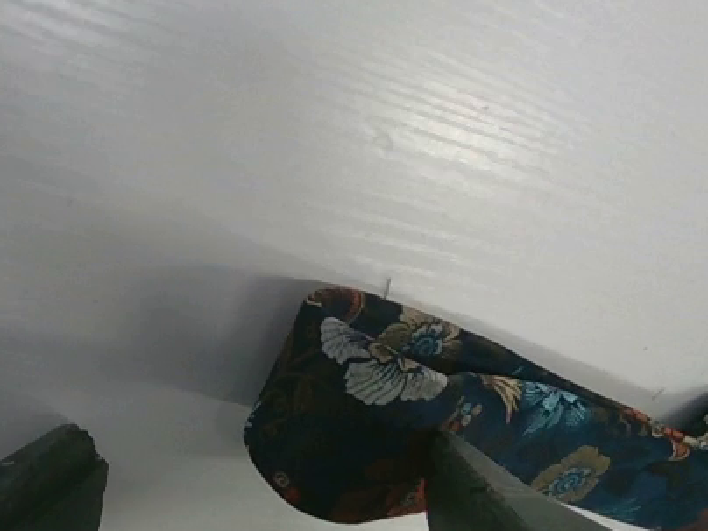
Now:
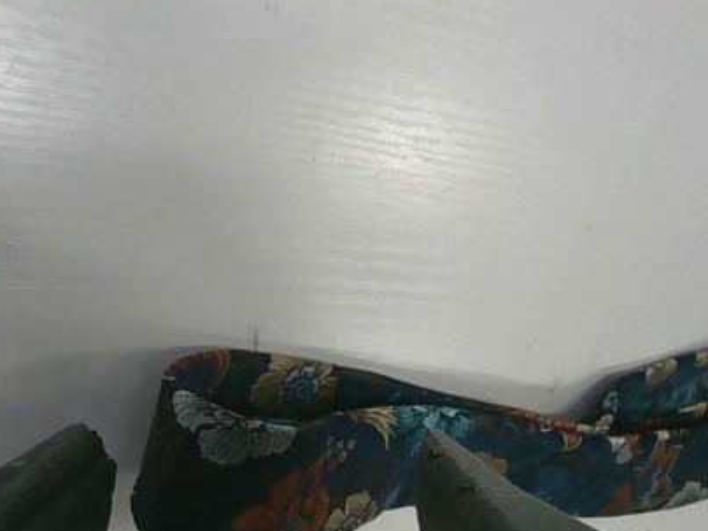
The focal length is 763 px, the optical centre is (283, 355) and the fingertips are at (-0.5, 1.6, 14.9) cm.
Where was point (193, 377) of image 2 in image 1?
[332, 310]
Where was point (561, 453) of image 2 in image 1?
[665, 462]
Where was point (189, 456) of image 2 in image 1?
[330, 389]
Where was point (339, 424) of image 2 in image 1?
[471, 385]
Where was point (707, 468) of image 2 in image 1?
out of view
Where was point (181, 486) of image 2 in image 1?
[313, 422]
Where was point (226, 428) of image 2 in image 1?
[381, 364]
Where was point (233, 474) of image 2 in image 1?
[374, 415]
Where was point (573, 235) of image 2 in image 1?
out of view
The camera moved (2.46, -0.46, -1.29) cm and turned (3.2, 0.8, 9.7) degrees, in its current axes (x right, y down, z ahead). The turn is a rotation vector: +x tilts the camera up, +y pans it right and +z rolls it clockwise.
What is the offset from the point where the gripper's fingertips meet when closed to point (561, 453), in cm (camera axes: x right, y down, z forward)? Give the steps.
Match in image 1: (665, 462)
Lens distortion: small
With the camera's turn undone = (665, 462) rotated by (-3.2, -0.8, -9.7) degrees = (671, 439)
Parallax in x = 671 - 561 = 110 px
Pixels from centre = 671 - 283 = 388 px
Depth = (focal length × move right - pixels from centre × move ahead) / parallax = (763 × 2.46 - 388 × (-1.29)) / 110 = (1876.98 - (-500.52)) / 110 = 2377.5 / 110 = 21.6 cm
Right of the camera = (x - centre x) × depth / focal length = (561 - 283) × 21.6 / 763 = 7.9 cm
Down from the camera = (y - centre y) × depth / focal length = (453 - 355) × 21.6 / 763 = 2.8 cm
From the fingertips = (right, down, depth) - fingertips = (7.9, 2.8, 21.6) - (-0.5, 1.6, 14.9) = (8.4, 1.2, 6.7) cm
Between the fingers? no
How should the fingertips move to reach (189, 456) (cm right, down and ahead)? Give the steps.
Match in image 1: (330, 389)
Lens distortion: small
With the camera's turn undone = (330, 389) rotated by (-3.2, -0.8, -9.7) degrees = (328, 424)
Parallax in x = 328 - 189 = 139 px
Pixels from centre = 328 - 283 = 45 px
Depth = (focal length × move right - pixels from centre × move ahead) / parallax = (763 × 2.46 - 45 × (-1.29)) / 139 = (1876.98 - (-58.05)) / 139 = 1935.03 / 139 = 13.9 cm
Right of the camera = (x - centre x) × depth / focal length = (189 - 283) × 13.9 / 763 = -1.7 cm
Down from the camera = (y - centre y) × depth / focal length = (456 - 355) × 13.9 / 763 = 1.8 cm
From the fingertips = (right, down, depth) - fingertips = (-1.7, 1.8, 13.9) - (-0.5, 1.6, 14.9) = (-1.2, 0.2, -1.0) cm
Between the fingers? yes
